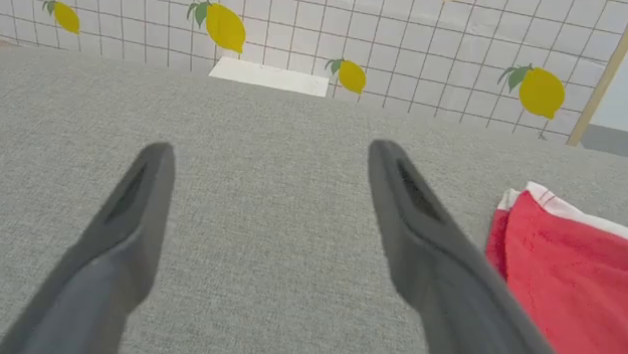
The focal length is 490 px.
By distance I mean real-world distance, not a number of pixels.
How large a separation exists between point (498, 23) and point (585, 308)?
62.5 cm

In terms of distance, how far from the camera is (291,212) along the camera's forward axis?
0.285 metres

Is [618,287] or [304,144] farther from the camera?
[304,144]

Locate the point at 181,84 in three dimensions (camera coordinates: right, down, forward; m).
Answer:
(-0.109, -0.075, 0.390)

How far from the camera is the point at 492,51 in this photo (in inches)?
32.35

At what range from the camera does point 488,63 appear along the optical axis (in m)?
0.835

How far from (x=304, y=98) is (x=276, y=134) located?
7.0cm

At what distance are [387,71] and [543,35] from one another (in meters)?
0.242

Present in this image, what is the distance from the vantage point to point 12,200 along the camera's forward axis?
0.830 feet

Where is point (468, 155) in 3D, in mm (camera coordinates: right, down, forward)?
(110, -17, 376)

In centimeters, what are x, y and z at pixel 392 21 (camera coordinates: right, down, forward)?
(12.6, -25.5, 81.0)

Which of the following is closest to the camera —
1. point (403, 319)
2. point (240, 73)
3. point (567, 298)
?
point (403, 319)

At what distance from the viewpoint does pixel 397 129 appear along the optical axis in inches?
15.38

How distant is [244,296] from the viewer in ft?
0.769

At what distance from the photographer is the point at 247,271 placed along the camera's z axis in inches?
9.68

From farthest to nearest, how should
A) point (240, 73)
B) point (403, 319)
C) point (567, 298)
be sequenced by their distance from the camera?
point (240, 73) → point (567, 298) → point (403, 319)

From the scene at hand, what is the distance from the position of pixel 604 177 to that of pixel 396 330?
237 mm

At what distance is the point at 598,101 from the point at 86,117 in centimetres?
80.8

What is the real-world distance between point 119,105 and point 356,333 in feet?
0.755

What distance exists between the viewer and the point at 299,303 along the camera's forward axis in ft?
0.778

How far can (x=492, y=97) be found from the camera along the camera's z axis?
86.7 cm

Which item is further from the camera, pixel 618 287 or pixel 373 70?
pixel 373 70
